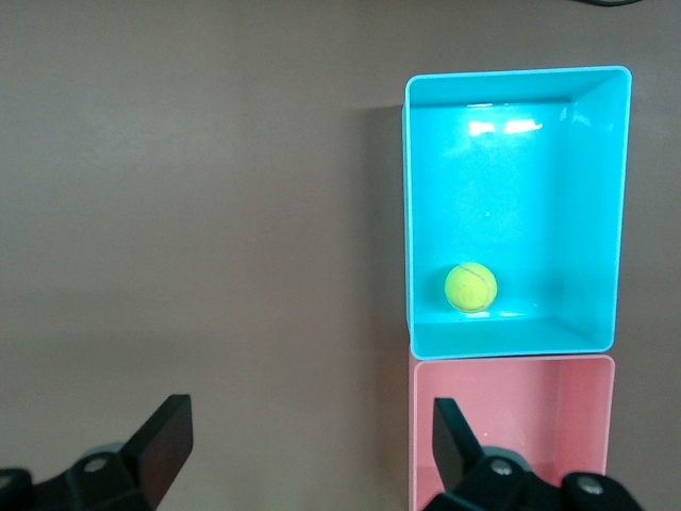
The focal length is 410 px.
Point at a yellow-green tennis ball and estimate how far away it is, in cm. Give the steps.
Location: (471, 282)
Opposite edges: (445, 287), (496, 287)
Size in the image = 496 − 445 = 51 px
True size ≈ 6.3 cm
Distance = focal length × true size / size in the image = 410 × 6.3 / 51 = 50.6 cm
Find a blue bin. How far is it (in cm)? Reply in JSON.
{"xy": [516, 153], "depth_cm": 54.8}
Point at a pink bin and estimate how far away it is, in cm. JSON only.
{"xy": [537, 407], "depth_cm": 60.1}
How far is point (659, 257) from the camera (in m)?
0.57
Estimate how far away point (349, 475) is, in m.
0.62
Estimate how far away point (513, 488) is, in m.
0.10
